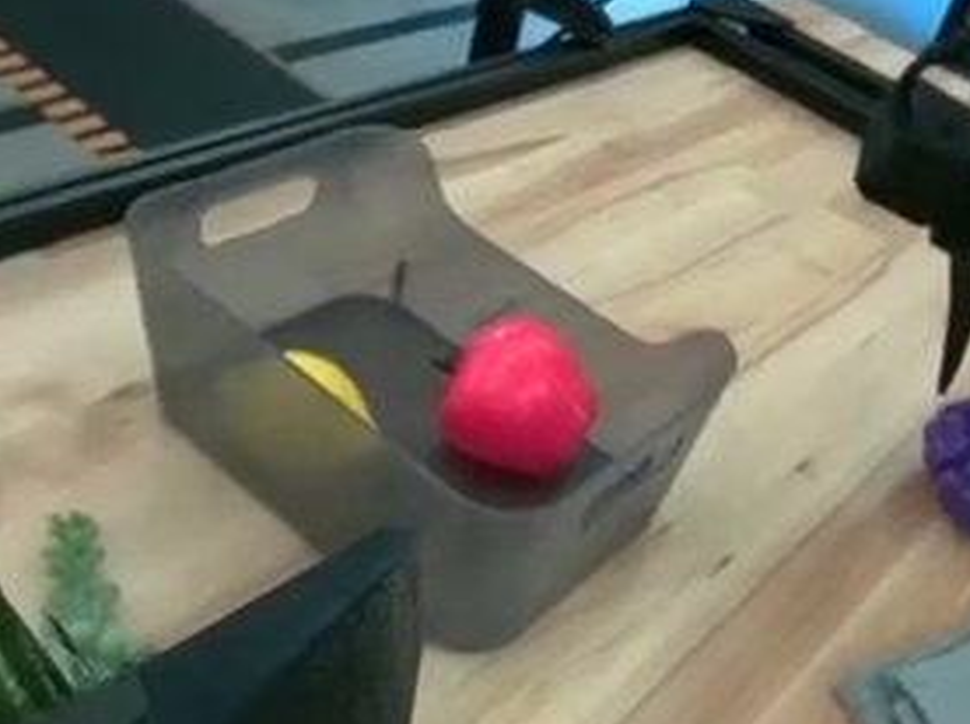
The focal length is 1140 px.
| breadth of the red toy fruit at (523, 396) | 5.4 cm |
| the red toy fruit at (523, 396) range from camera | 42.1 cm |
